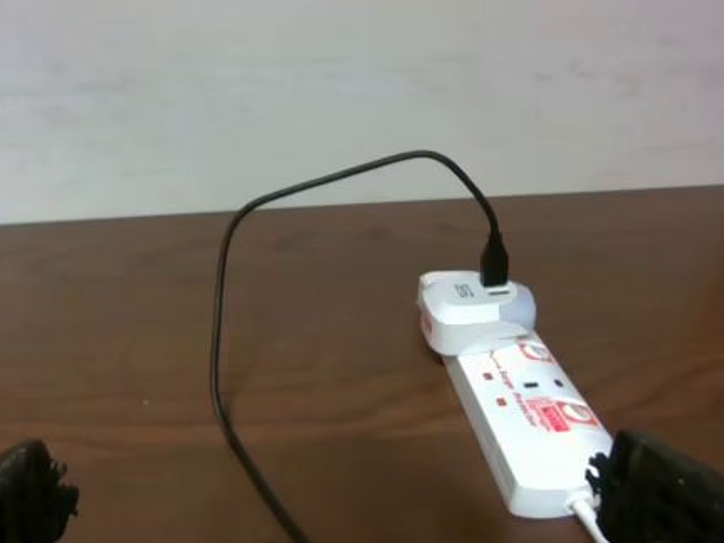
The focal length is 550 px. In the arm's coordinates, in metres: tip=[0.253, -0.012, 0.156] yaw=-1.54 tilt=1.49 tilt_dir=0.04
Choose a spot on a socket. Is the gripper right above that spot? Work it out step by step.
Socket: pixel (524, 416)
Going straight down, the gripper lands: below the picture
Offset right in the picture ≈ 0.102 m
Offset up in the picture ≈ 0.158 m
Picture right, in the arm's axes = (cos(yaw), sin(yaw)) = (cos(-1.54), sin(-1.54)) = (0.031, -1.000)
Picture up, in the arm's axes = (-sin(yaw), cos(yaw)) = (1.000, 0.031)
Move = offset right × picture right + offset up × picture up = 0.102 × (0.031, -1.000) + 0.158 × (1.000, 0.031) = (0.161, -0.097) m
New position = tip + move = (0.253, -0.012) + (0.161, -0.097) = (0.414, -0.109) m
Length of the move = √(0.161² + (-0.097)²) = 0.188 m
Lined up (within 0.02 m)? 0.188 ≥ 0.02, so no
